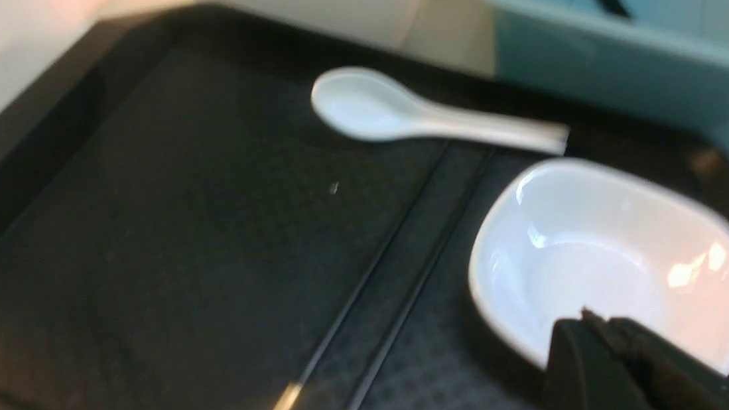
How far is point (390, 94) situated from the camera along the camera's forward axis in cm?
39.2

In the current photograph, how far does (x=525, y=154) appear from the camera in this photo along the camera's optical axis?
0.387m

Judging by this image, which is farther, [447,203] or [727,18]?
[727,18]

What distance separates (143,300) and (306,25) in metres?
0.236

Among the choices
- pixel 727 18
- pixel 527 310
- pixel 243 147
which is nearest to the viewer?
pixel 527 310

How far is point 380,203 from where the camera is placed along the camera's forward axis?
36.2 cm

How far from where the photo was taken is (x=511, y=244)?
32.7cm

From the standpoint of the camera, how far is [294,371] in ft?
0.977

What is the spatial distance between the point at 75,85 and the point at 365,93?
7.00 inches

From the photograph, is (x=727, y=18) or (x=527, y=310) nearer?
(x=527, y=310)

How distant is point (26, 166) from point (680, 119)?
401mm

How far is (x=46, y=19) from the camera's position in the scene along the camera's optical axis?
0.434 meters

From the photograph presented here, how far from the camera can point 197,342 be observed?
0.307m

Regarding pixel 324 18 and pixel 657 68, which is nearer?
pixel 657 68

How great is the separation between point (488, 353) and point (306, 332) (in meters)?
0.094

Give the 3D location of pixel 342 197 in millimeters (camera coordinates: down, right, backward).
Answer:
(-5, -13, -365)

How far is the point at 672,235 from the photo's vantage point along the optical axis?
1.073 ft

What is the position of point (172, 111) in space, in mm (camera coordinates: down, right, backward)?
(-62, -129, -406)

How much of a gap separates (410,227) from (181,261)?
0.131m

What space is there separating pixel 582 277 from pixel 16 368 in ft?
0.961

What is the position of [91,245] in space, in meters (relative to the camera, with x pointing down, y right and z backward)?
(0.023, -0.153, -0.342)

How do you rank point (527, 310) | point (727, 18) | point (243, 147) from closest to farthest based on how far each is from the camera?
point (527, 310)
point (243, 147)
point (727, 18)

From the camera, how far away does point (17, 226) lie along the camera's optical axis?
1.144ft
